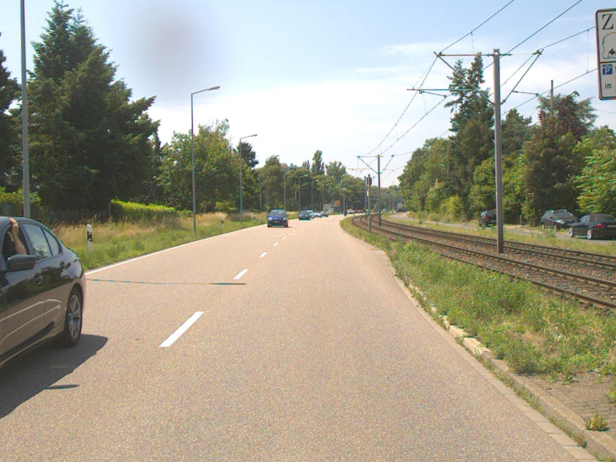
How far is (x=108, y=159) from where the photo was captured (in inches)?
2231

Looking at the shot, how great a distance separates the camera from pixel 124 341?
9821 mm

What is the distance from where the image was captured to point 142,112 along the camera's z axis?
5900 cm

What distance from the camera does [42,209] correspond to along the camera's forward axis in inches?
2062

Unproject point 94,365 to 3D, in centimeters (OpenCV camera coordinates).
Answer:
(-216, 130, 818)

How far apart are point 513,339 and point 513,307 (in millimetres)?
2738

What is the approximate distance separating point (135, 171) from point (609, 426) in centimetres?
5686

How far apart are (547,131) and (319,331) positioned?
59.1 metres

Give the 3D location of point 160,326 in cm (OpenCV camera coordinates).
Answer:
(-199, 123, 1095)

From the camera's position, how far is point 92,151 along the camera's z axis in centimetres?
5956

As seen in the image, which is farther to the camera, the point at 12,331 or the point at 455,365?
the point at 455,365

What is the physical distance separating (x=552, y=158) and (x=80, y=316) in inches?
2342

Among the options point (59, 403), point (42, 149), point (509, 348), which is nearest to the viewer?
point (59, 403)

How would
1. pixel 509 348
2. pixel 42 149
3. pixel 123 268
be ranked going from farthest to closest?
pixel 42 149 → pixel 123 268 → pixel 509 348

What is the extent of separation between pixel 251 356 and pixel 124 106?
173 ft

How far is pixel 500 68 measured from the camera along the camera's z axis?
3027cm

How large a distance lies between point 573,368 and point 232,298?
820cm

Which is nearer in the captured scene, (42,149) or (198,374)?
(198,374)

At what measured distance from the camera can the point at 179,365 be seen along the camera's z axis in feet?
27.0

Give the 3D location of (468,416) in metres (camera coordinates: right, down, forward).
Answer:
(1.26, 1.39, 6.37)

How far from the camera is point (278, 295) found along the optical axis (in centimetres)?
1504

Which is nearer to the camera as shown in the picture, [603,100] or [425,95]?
[603,100]

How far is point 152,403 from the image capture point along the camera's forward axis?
6586 mm
